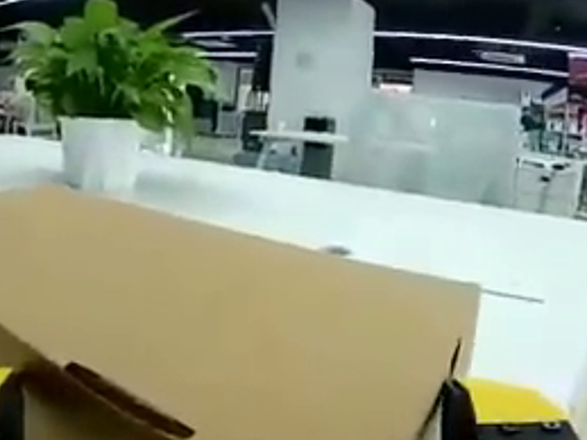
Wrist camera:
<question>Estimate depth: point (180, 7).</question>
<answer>4.849m</answer>
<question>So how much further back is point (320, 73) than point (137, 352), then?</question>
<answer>5.145m</answer>
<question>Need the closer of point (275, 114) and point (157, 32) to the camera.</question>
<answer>Point (157, 32)</answer>
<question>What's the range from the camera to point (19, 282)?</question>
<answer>0.146m</answer>
